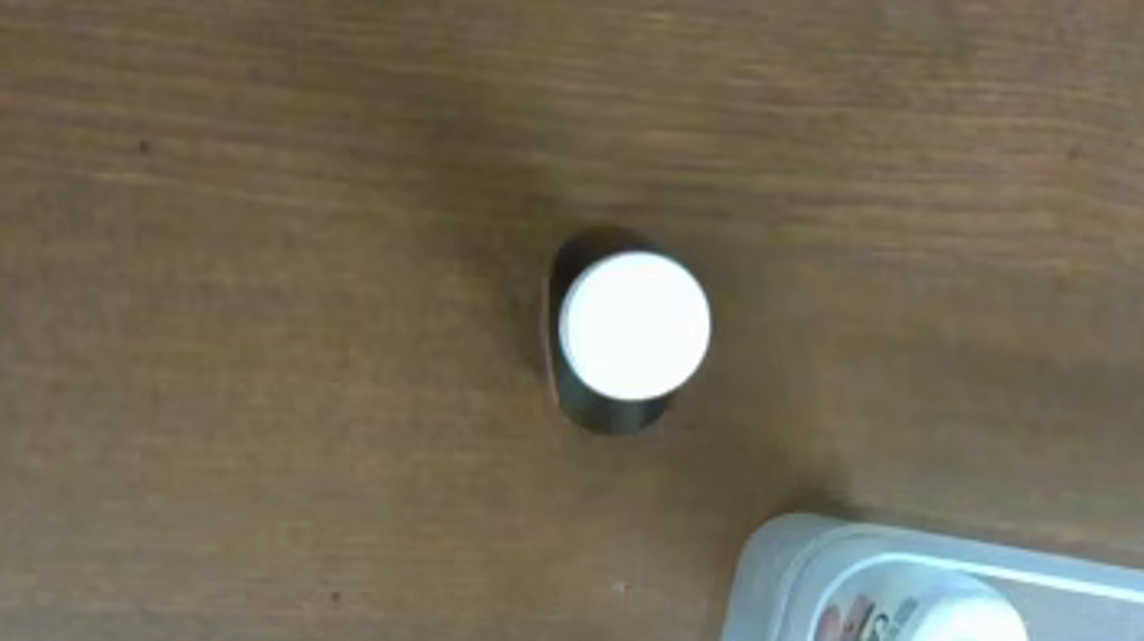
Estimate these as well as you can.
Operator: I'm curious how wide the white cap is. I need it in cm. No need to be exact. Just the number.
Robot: 3
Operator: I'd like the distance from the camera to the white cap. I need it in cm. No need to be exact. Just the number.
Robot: 22
